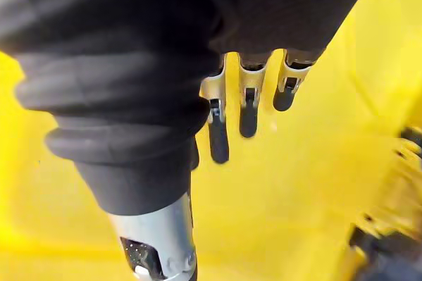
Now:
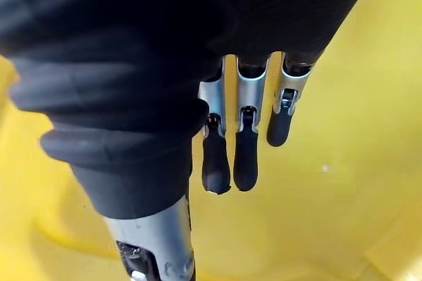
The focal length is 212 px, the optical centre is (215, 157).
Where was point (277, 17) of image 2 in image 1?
on the gripper
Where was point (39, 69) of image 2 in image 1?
on the gripper
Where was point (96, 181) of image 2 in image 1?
on the gripper
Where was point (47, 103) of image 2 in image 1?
on the gripper
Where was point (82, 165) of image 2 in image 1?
on the gripper
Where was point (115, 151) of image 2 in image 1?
on the gripper
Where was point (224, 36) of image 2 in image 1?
on the gripper
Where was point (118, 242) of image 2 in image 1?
on the gripper
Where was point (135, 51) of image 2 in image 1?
on the gripper
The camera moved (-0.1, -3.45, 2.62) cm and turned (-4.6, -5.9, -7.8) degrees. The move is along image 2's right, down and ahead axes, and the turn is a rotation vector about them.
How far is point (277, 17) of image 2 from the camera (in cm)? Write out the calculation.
Match in image 1: it moves with the camera, so can't triangulate
Estimated depth ≈ 5.8 cm
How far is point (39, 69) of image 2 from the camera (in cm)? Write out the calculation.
Match in image 1: it moves with the camera, so can't triangulate
Estimated depth ≈ 4.9 cm
